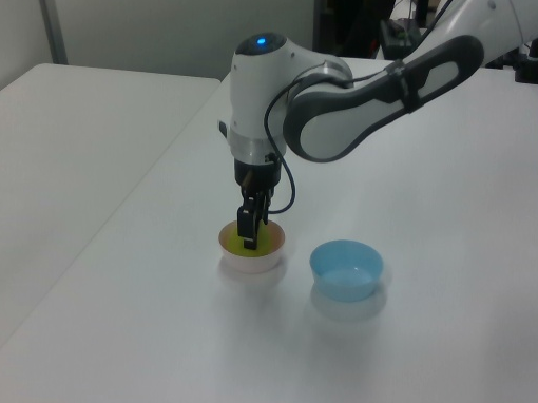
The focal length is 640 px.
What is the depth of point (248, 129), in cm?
93.0
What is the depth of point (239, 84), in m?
0.89
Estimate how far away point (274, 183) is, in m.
1.00
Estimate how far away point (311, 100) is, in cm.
82.0
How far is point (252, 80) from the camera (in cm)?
87.8
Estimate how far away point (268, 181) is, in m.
0.99
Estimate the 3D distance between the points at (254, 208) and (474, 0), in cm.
42.5
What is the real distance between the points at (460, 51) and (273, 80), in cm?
23.8
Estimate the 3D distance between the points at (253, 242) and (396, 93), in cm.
36.7
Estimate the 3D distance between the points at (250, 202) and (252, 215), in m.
0.03
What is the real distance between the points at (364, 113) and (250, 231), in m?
0.29
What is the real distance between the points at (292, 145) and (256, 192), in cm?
16.3
